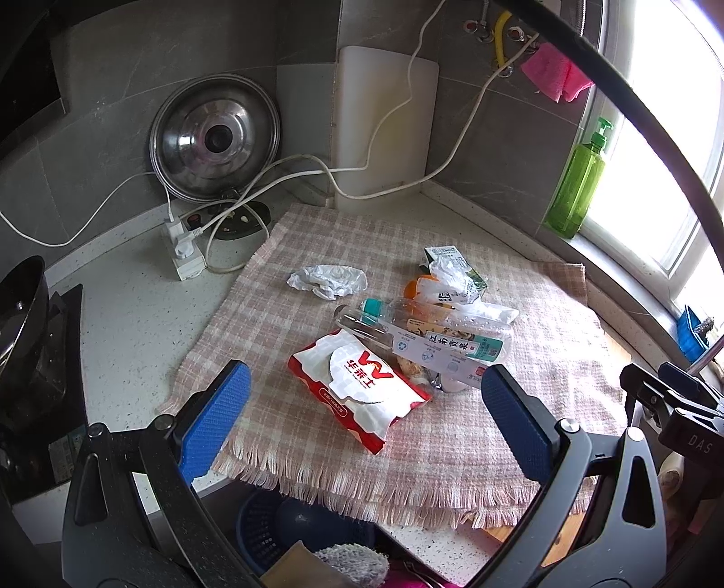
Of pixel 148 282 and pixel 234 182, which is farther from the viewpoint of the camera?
pixel 234 182

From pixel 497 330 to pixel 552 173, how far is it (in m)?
0.388

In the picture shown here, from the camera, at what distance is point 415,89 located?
0.482 meters

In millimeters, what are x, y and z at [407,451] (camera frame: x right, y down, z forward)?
(47, 173, 253)

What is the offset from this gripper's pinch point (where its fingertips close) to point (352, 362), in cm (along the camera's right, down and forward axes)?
(-1.0, 4.2, 14.3)

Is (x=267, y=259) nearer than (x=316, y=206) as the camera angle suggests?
Yes

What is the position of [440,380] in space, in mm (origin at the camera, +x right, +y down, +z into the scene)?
(93, 111, 310)

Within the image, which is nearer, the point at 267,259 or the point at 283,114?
the point at 267,259

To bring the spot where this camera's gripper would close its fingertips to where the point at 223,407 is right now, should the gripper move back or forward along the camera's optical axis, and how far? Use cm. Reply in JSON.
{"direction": "back", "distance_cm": 4.7}

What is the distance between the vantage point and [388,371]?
29.2cm

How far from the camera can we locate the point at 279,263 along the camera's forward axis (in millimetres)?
448

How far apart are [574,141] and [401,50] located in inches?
15.09

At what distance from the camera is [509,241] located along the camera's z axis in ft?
1.890

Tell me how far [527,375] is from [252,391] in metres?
0.357

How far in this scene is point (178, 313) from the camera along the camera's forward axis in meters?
0.365

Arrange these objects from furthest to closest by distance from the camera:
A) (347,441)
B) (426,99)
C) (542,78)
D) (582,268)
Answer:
(426,99)
(582,268)
(542,78)
(347,441)

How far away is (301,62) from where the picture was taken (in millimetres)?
422

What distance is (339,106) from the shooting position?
1.368 ft

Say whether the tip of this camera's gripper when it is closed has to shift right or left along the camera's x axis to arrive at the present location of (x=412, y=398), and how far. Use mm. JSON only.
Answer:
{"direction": "right", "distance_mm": 51}

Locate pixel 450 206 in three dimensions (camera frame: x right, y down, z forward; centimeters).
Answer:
(22.2, -20.4, 66.9)

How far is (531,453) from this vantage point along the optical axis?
6.3cm

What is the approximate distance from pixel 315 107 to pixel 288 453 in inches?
22.34

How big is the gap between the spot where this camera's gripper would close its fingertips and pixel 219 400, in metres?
0.070

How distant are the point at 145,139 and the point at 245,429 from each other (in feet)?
1.902

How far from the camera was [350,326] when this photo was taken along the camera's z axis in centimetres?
32.3

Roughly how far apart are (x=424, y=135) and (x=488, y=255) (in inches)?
12.94

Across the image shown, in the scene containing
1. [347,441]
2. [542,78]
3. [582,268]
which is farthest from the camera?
[582,268]
